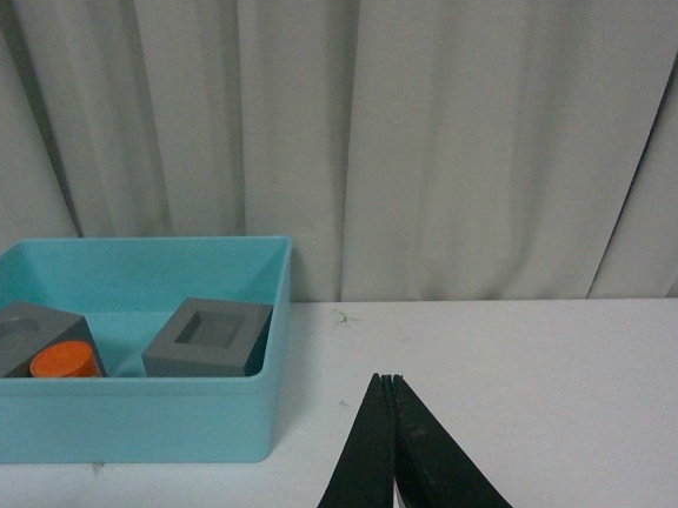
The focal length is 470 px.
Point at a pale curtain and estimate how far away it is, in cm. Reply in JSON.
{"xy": [424, 133], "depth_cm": 47.1}
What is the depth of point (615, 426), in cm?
43.0
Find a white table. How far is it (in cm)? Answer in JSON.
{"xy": [542, 393], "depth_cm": 46.5}
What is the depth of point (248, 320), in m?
0.426
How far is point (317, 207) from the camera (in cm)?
52.3
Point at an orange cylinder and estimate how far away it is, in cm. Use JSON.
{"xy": [65, 360], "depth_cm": 37.9}
